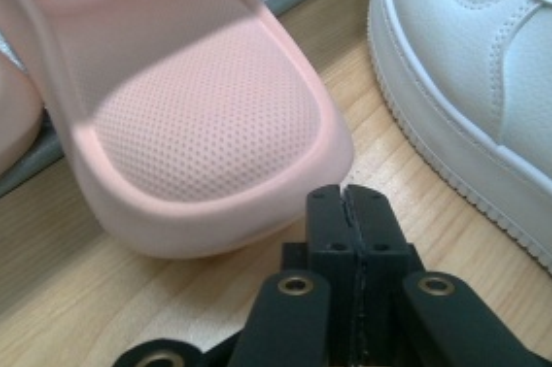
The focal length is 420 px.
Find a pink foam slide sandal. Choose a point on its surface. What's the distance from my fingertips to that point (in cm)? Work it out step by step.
Where the fingertips would meet: at (333, 209), depth ≈ 10.8 cm
Pink foam slide sandal: at (199, 123), depth ≈ 12.6 cm
Forward = object depth - fingertip depth = 12.6 - 10.8 = 1.8 cm
Right of the fingertips ≈ -3.9 cm
Down from the fingertips ≈ -2.6 cm
Straight-line distance = √(forward² + right² + down²) = √(1.8² + (-3.9)² + (-2.6)²) = 5.0 cm
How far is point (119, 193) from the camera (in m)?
0.118
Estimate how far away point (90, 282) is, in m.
0.149
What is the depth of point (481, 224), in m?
0.170
